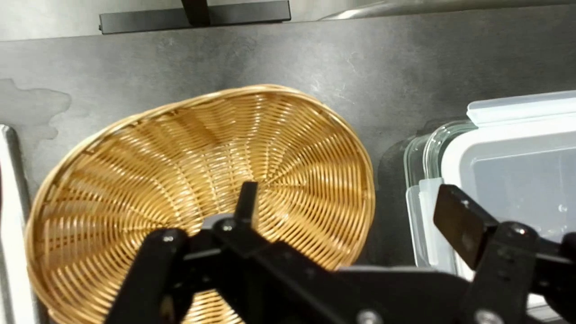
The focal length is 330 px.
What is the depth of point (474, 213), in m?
0.130
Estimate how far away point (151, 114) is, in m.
0.208
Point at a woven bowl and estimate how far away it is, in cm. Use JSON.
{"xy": [153, 176], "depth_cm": 25.8}
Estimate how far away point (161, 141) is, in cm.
23.7
